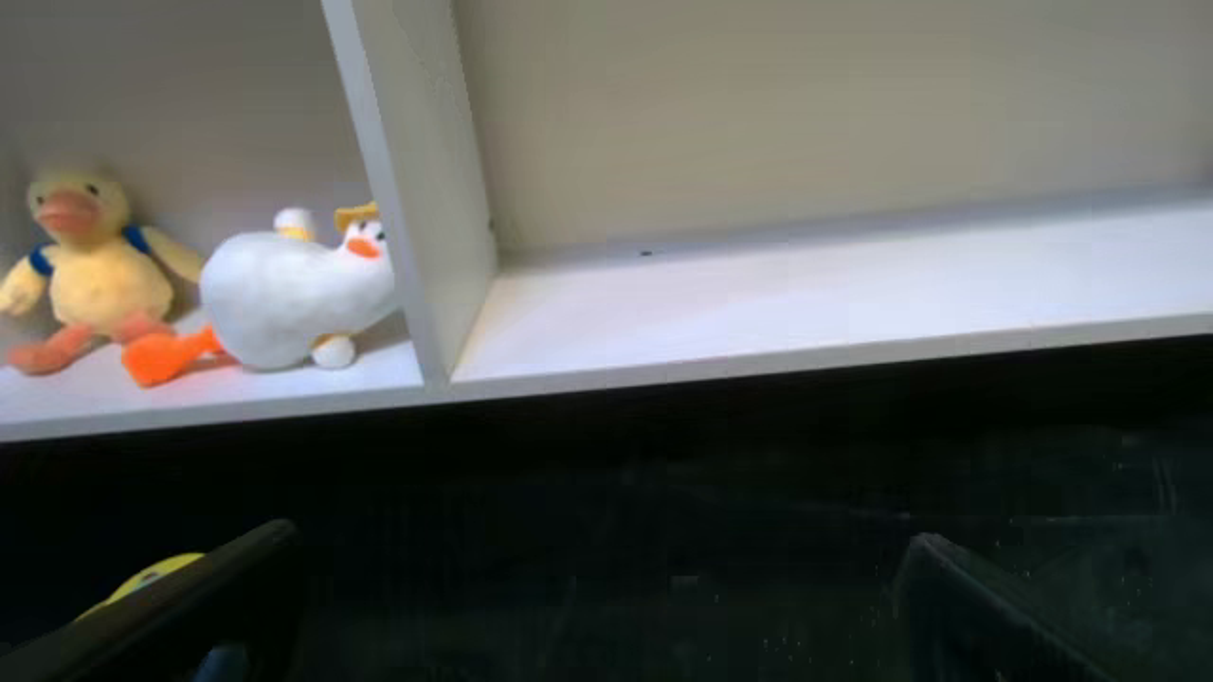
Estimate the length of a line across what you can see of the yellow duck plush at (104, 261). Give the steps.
Real span: about 11.1 cm
Edges: (76, 356), (125, 195)
Span in pixels = sqrt((125 - 76)^2 + (356 - 195)^2) = 168 px
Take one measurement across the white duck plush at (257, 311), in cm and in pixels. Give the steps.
Real span: about 7.3 cm
Edges: (250, 233), (263, 367)
Span in pixels = sqrt((263 - 250)^2 + (367 - 233)^2) = 135 px
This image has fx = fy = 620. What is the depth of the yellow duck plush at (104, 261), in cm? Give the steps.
Depth = focal length * real span / span in pixels = 620 * 11.1 / 168 = 41.0 cm
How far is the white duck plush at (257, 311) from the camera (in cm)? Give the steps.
Depth = focal length * real span / span in pixels = 620 * 7.3 / 135 = 33.5 cm
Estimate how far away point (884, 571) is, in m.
0.290
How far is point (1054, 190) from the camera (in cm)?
46.4
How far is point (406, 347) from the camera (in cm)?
35.1
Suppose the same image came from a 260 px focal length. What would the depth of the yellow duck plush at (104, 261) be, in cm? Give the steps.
Depth = focal length * real span / span in pixels = 260 * 11.1 / 168 = 17.2 cm
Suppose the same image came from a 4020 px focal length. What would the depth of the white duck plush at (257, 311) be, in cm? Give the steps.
Depth = focal length * real span / span in pixels = 4020 * 7.3 / 135 = 217.4 cm
